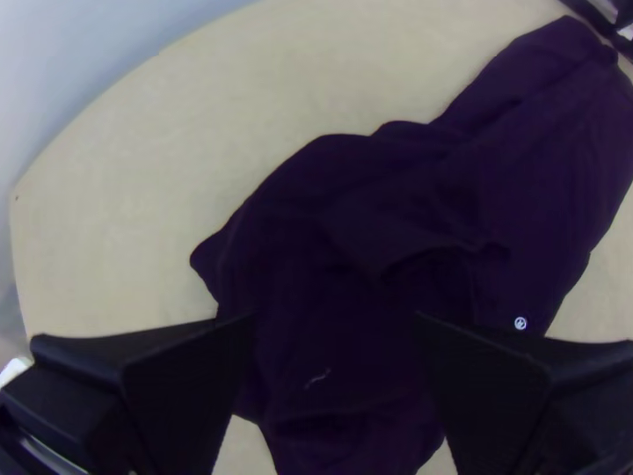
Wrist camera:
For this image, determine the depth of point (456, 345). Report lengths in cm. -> 7.3
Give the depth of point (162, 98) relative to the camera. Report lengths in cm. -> 26.1
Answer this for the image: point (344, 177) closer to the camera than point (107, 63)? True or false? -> True
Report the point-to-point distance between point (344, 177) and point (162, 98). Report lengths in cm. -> 22.3
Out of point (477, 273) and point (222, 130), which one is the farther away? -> point (222, 130)
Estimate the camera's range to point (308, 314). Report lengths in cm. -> 17.8
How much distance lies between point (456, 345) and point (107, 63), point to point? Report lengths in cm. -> 43.7
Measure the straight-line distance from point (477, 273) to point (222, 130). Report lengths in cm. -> 22.8
